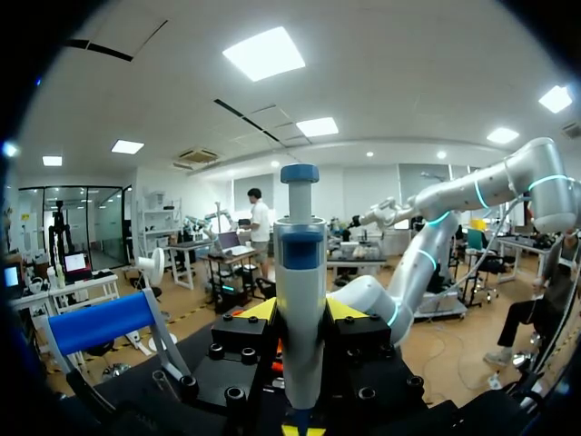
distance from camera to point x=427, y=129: 252.8 cm.
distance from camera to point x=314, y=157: 432.0 cm.
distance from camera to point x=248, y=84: 166.8 cm.
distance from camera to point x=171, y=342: 28.9 cm.
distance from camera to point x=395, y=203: 241.1 cm.
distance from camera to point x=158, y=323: 28.4 cm.
